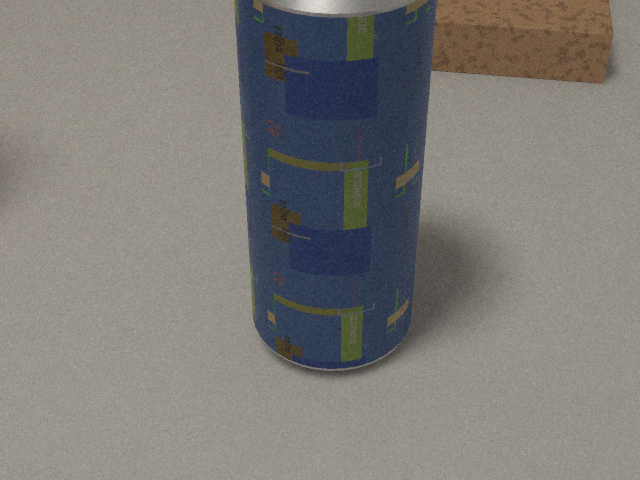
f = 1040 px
If I'm looking through this camera, how far away is the spot at (330, 229)?
a) 29.2 centimeters b) 129.0 centimeters c) 13.9 centimeters d) 61.3 centimeters
Answer:
a
What distance is the spot at (267, 48) from the camera at?
a) 6.2 centimeters b) 12.7 centimeters c) 26.1 centimeters
Answer:
c
Looking at this photo, what's the depth of the spot at (382, 234)?
a) 107.0 centimeters b) 45.6 centimeters c) 69.9 centimeters d) 29.8 centimeters
Answer:
d
Which one is more distant from the lens: the spot at (549, 33) or the spot at (291, 85)?
a) the spot at (291, 85) b) the spot at (549, 33)
Answer:
b
Kindly provide the distance between the spot at (291, 85) and the spot at (549, 33).
a) 22.1 centimeters b) 89.7 centimeters c) 44.5 centimeters
Answer:
a
Order the spot at (279, 46) and the spot at (259, 234) by distance to the camera: which is closest?
a) the spot at (259, 234) b) the spot at (279, 46)
Answer:
b
